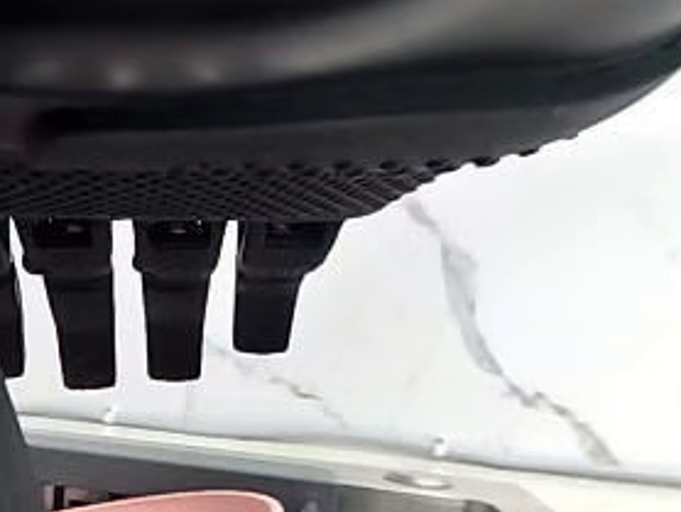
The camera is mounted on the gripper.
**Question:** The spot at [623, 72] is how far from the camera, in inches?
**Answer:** 3.0 in from the camera.

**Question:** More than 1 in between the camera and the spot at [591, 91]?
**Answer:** yes

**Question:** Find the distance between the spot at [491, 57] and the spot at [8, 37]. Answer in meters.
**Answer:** Looks like 0.040 m.

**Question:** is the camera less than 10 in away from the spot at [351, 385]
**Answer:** no

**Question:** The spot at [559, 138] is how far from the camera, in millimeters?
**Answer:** Maybe 80 mm.

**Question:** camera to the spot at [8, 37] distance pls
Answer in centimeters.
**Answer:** Looks like 5.3 cm.

